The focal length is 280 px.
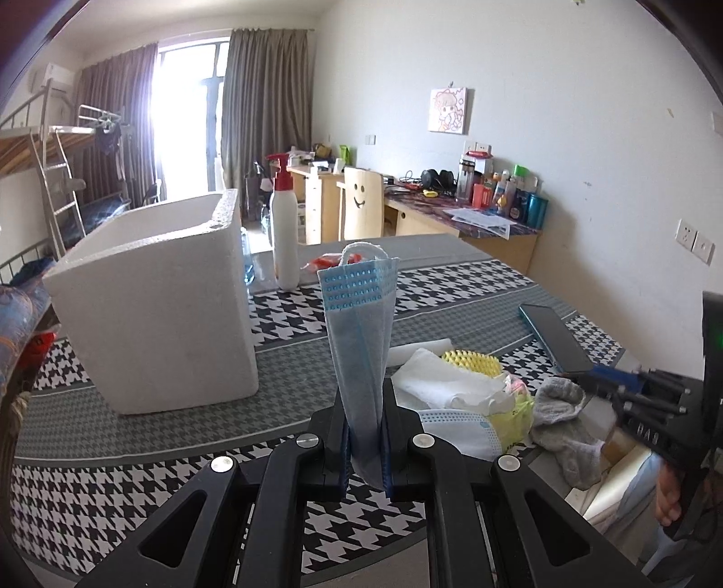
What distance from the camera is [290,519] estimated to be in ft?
0.140

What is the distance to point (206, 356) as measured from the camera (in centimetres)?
19.4

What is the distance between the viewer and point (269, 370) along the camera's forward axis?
269 mm

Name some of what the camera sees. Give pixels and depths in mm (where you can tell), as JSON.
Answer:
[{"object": "red wrapper", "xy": [330, 261]}, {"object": "white pump bottle", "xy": [285, 230], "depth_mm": 366}, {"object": "blue face mask", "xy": [359, 326], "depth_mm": 78}, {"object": "white foam box", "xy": [154, 308], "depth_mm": 157}]

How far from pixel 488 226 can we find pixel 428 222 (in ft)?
0.695

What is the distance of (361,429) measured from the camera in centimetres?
8.1

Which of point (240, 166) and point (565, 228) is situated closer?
point (565, 228)

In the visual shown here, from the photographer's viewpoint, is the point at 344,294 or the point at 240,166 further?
the point at 240,166

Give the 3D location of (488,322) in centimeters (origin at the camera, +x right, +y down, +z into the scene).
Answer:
(18.3, 4.0, 37.2)

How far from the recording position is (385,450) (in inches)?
2.79

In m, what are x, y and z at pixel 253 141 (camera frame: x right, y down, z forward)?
(-1.385, -2.008, 3.033)

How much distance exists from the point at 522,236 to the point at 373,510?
1040 mm

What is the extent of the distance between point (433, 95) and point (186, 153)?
311.9cm

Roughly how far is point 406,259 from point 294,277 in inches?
9.32

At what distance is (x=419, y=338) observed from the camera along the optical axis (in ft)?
1.088

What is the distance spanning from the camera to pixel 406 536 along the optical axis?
13.6cm

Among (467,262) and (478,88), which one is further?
(478,88)

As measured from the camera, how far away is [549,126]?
2.788 feet
